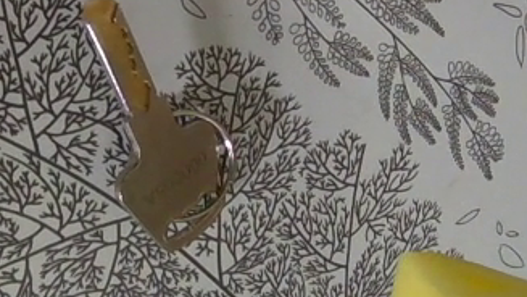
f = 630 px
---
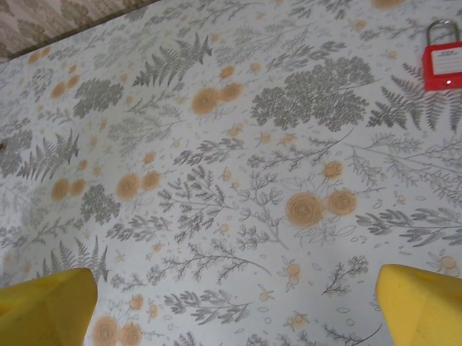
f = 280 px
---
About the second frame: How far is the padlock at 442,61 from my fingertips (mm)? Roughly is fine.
334 millimetres
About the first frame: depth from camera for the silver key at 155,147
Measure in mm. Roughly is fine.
124 millimetres
